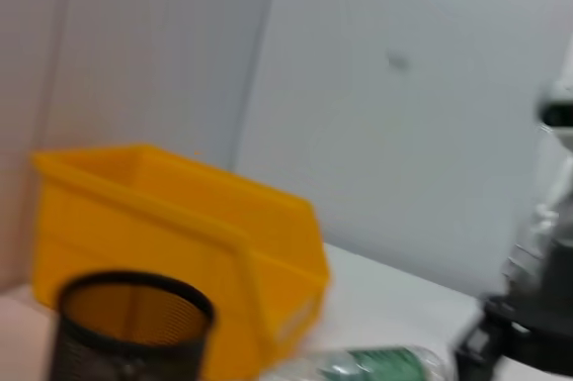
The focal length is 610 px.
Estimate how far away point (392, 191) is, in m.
0.842
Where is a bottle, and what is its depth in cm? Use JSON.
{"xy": [399, 363], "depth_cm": 43.2}
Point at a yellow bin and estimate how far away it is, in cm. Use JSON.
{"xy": [138, 206], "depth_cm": 44.4}
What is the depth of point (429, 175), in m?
0.827
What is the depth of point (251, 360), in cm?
43.1
